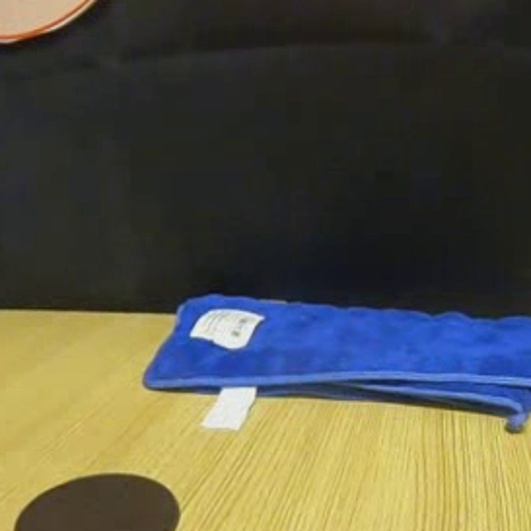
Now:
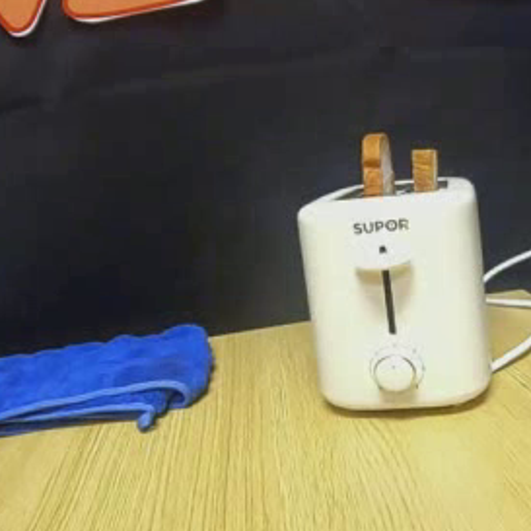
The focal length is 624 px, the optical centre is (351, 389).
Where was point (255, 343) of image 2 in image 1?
out of view
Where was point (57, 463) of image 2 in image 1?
[417, 450]
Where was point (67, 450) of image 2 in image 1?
[422, 435]
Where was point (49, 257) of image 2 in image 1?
[397, 211]
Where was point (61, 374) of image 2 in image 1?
[405, 344]
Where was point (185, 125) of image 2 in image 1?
out of view
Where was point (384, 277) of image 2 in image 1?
out of view
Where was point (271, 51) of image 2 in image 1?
out of view
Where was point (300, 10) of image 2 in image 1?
out of view
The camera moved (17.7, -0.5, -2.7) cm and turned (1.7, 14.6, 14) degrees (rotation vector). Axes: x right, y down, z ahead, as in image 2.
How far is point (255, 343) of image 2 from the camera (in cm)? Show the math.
Same point in image 1: out of view, so can't triangulate
Depth ~ 68.5 cm
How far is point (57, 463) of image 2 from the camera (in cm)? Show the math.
Same point in image 1: (417, 450)
Lens distortion: too large to triangulate
Depth ~ 44.1 cm
